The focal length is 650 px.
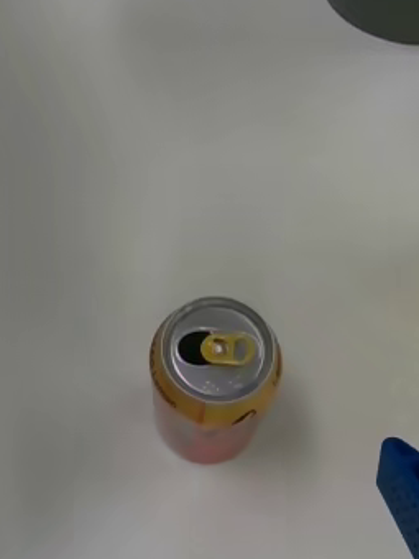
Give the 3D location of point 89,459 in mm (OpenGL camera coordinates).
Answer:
(-75, -112, -399)

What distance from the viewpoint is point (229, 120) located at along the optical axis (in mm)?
539

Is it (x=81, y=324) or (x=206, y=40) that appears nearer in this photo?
(x=81, y=324)

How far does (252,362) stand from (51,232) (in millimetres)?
224

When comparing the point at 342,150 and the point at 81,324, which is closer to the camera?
the point at 81,324

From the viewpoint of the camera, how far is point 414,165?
52.6 cm

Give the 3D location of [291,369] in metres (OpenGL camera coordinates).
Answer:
(0.054, -0.060, -0.440)

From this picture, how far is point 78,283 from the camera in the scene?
455 millimetres

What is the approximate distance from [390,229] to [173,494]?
251 mm

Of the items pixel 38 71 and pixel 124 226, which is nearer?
pixel 124 226

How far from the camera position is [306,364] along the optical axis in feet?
1.451

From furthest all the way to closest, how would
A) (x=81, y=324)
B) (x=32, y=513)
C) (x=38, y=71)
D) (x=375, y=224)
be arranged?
(x=38, y=71) > (x=375, y=224) > (x=81, y=324) > (x=32, y=513)

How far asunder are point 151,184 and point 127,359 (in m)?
0.145

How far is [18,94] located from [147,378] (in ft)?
0.895

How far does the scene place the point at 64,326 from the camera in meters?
0.439

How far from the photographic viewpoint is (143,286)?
0.459m

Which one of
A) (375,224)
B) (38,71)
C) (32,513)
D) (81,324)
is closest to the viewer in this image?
(32,513)

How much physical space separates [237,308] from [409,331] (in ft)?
0.608

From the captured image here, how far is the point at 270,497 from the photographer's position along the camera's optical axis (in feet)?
1.311

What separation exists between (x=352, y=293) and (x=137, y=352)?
158 mm

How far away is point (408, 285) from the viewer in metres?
0.475

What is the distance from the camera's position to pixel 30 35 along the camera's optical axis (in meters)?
0.567

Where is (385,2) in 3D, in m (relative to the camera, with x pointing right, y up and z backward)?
(0.149, 0.235, -0.561)
